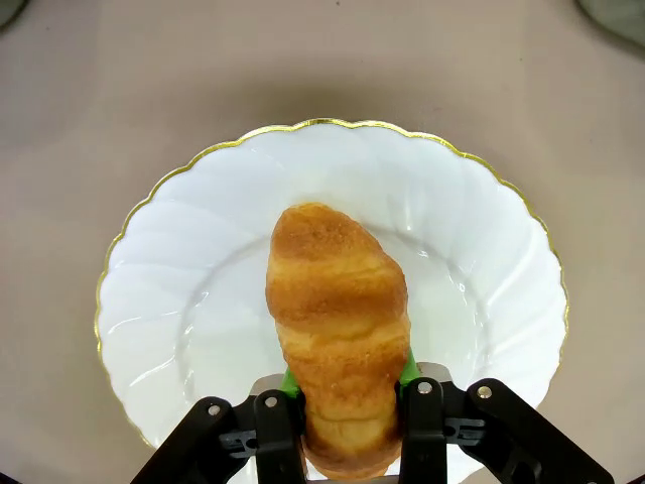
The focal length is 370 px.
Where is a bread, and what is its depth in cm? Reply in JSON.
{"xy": [337, 291], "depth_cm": 10.8}
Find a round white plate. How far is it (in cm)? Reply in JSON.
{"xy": [184, 323], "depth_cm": 14.7}
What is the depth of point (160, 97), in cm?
12.6
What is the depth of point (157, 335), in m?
0.149
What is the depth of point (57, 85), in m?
0.121
